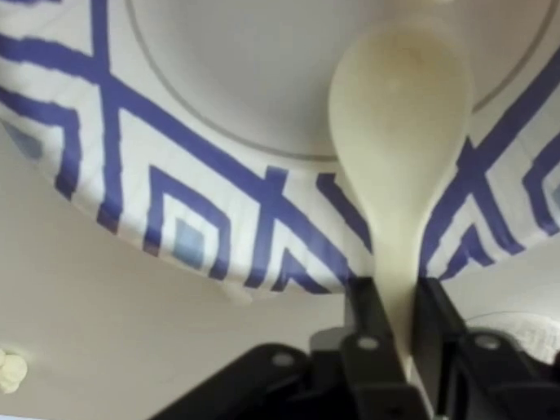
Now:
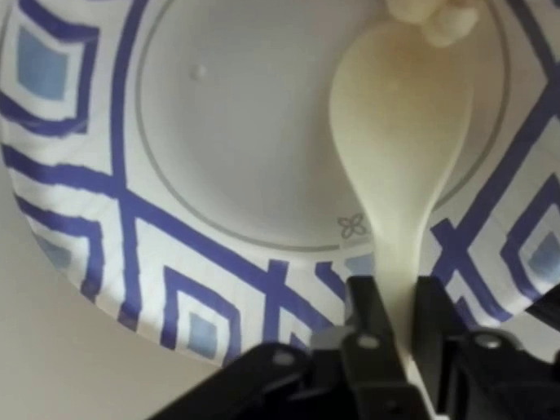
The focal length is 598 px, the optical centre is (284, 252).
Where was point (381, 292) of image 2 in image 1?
moved
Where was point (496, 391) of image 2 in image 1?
on the gripper
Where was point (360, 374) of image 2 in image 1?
on the gripper
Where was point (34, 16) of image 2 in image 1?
out of view
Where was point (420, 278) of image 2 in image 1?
moved
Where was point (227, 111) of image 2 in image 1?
out of view
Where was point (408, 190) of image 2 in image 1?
moved
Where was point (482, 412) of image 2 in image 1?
on the gripper
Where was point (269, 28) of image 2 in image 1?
out of view
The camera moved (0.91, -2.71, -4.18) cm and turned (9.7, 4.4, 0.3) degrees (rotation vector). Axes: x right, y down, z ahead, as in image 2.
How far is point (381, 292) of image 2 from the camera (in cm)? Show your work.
Match in image 1: it moved, so can't triangulate
Depth by eye ≈ 16.2 cm
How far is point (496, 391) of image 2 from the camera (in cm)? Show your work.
Match in image 1: it moves with the camera, so can't triangulate
Depth by eye ≈ 10.4 cm
